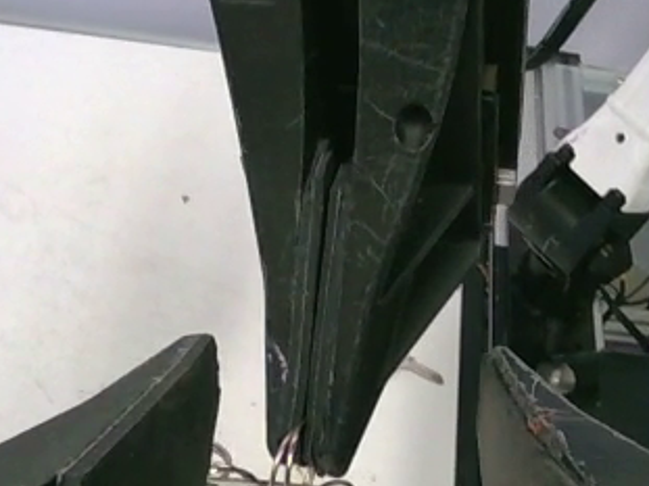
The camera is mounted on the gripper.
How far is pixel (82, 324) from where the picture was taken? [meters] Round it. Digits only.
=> 0.63
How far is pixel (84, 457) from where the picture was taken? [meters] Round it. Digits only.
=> 0.09
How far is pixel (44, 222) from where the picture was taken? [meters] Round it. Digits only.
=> 0.68
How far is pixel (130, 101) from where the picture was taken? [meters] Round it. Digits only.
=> 0.77
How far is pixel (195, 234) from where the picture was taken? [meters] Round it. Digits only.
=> 0.68
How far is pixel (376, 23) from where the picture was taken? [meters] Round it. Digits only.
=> 0.16
